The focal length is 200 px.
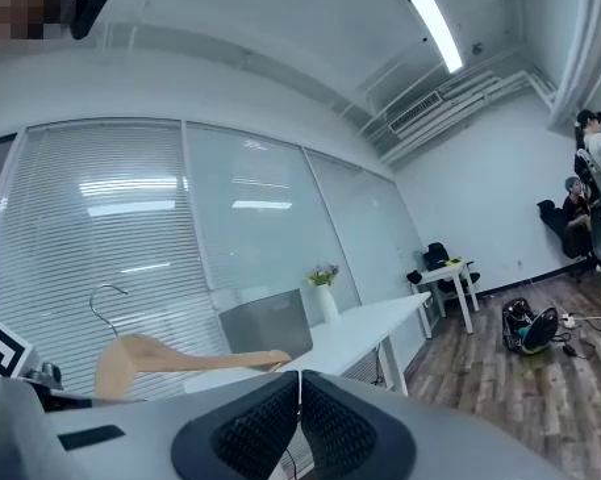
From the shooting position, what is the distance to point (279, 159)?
5.433 feet

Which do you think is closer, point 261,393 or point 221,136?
point 261,393

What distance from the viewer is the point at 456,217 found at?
2.749 meters

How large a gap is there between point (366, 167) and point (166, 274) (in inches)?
107.87

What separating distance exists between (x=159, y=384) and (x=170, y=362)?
763mm

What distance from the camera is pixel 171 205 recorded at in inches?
38.22

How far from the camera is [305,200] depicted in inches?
64.07

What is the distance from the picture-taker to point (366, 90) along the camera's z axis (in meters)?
2.483

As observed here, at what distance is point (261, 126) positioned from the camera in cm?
170.5

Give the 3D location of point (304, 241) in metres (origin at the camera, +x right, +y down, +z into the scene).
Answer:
(0.028, 0.009, 1.424)

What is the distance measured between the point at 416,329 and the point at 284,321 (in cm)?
201.0

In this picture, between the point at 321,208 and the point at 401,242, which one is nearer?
the point at 321,208

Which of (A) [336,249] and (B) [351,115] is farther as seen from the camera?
(B) [351,115]

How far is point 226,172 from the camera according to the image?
127.4 centimetres

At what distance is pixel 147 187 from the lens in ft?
3.051

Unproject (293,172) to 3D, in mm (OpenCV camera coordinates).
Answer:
(-57, -579, 1696)

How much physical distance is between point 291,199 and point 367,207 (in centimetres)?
113.7

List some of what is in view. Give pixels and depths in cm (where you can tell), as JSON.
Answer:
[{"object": "hanger", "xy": [176, 359]}, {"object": "container", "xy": [263, 321], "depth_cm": 59.2}]
